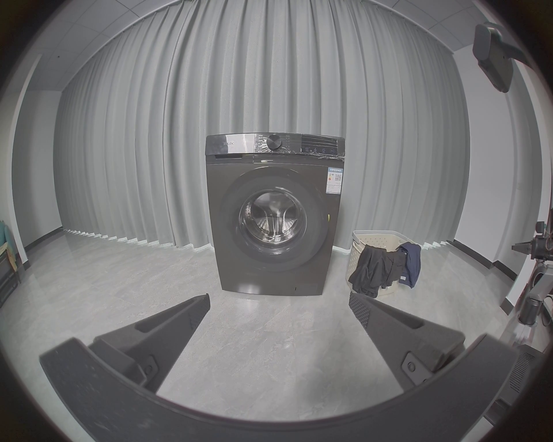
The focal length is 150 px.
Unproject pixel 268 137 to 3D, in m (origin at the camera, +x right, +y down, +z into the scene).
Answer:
(-0.029, -0.332, 0.547)

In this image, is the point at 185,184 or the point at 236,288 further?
the point at 185,184

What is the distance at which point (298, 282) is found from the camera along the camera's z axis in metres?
0.777

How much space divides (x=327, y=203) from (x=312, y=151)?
227mm

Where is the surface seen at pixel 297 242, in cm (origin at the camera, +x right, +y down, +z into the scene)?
(9.8, 10.0, 68.1)

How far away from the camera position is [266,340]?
561 mm

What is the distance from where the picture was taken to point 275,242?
71.1cm

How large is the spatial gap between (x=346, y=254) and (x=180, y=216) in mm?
1557

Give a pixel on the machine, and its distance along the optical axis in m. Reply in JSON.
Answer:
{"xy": [273, 212], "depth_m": 0.666}

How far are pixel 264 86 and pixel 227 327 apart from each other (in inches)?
61.82

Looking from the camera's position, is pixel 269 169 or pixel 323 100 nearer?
pixel 269 169

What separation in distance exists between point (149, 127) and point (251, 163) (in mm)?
1205

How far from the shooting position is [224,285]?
2.657 feet

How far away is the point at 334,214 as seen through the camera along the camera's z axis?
25.60 inches

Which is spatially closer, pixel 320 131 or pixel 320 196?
pixel 320 196

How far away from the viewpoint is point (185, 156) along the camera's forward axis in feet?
3.419

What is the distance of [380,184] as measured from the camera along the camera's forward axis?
1.105 metres

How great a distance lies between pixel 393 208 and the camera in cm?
118.1
